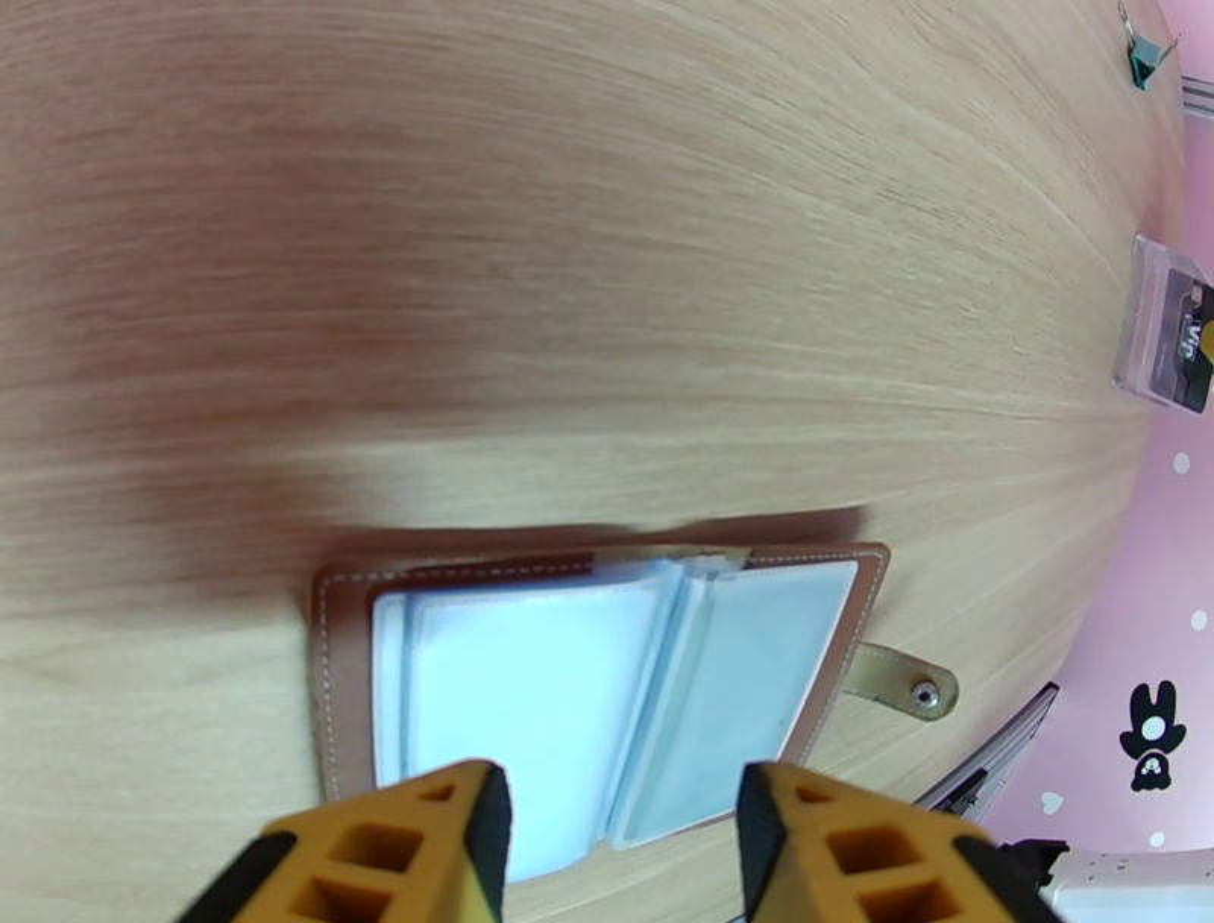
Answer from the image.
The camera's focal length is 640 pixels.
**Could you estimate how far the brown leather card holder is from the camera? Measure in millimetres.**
104 millimetres

